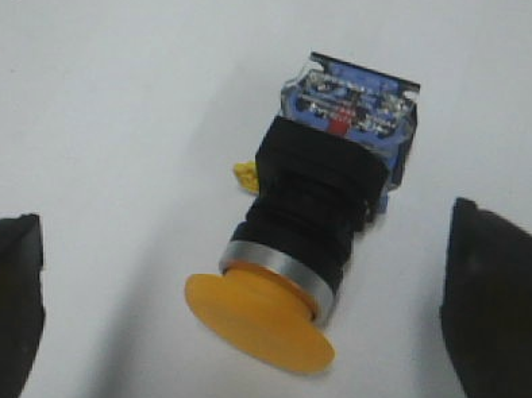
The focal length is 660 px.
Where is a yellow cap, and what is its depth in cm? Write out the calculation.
Location: (251, 305)
Edges: (194, 275), (334, 355)
Size in the image = √((334 - 194)² + (355 - 275)²) = 161 px
Actual size ≈ 3.7 cm
Distance = focal length · actual size / size in the image = 660 · 3.7 / 161 = 15.2 cm
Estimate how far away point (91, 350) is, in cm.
18.0
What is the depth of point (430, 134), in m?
0.20
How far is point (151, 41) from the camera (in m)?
0.24
